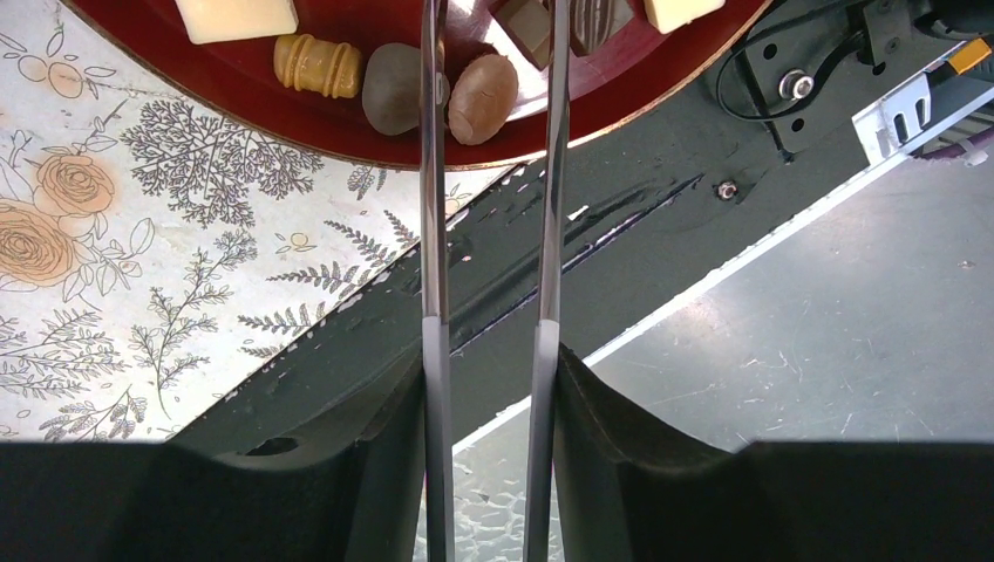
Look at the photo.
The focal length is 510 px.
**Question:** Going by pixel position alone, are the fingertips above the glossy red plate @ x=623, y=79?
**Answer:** No.

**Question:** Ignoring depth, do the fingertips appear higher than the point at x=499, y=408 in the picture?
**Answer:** Yes.

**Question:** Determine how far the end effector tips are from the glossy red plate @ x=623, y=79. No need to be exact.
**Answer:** 14 cm.

